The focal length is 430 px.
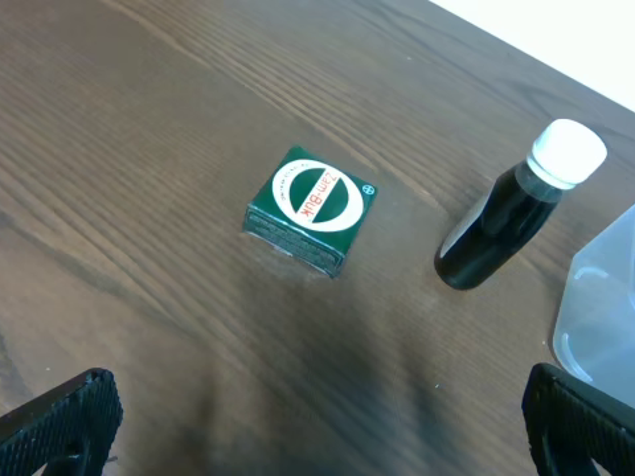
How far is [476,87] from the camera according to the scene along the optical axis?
0.448 meters

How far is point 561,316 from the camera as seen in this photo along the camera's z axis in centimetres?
28.6

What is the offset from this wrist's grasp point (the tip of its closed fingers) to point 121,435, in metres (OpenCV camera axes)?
(-0.081, 0.050, 0.085)

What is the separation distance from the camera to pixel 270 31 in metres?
0.405

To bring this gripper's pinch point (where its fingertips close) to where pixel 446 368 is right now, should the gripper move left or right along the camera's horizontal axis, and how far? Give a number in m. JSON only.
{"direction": "right", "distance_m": 0.074}

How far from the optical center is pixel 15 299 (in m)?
0.201

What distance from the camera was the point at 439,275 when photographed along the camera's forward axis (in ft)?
0.921

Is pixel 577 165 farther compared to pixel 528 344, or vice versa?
pixel 528 344

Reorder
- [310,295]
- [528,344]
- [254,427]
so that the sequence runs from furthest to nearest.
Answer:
[528,344]
[310,295]
[254,427]

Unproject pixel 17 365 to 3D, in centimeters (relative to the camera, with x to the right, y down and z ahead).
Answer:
(-13.1, 5.6, 18.5)

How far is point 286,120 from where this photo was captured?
33.2 centimetres

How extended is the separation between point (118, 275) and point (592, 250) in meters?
0.307

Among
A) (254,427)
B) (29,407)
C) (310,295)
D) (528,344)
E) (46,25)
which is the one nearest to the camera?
(29,407)

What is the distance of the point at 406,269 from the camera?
27.7 centimetres

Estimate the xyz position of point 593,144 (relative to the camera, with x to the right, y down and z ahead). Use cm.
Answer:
(13.2, -4.5, 20.6)

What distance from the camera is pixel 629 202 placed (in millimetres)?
398

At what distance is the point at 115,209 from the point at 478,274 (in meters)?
0.219

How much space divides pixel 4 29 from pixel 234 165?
0.203 meters

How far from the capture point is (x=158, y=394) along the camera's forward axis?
0.193 metres

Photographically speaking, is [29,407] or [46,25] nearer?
[29,407]

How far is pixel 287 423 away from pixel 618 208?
1.175 feet

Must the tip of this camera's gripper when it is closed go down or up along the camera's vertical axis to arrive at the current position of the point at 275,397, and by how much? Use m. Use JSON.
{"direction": "down", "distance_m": 0.043}

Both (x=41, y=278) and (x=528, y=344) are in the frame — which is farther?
(x=528, y=344)

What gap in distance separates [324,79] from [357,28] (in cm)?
11.9

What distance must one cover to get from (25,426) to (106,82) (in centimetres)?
29.6

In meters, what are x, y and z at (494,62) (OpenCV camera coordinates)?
(0.204, -0.203, 0.498)

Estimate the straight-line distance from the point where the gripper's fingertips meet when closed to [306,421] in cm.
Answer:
12.2
